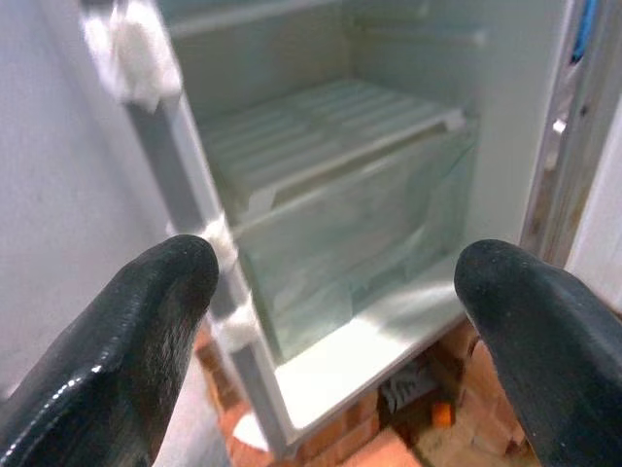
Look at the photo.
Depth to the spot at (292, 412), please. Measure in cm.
45.6

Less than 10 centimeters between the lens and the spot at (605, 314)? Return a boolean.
True

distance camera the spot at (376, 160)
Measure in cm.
44.1

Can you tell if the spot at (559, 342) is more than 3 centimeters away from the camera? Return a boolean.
True

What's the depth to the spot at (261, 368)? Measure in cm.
34.9

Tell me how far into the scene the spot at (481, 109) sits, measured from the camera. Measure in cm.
51.6

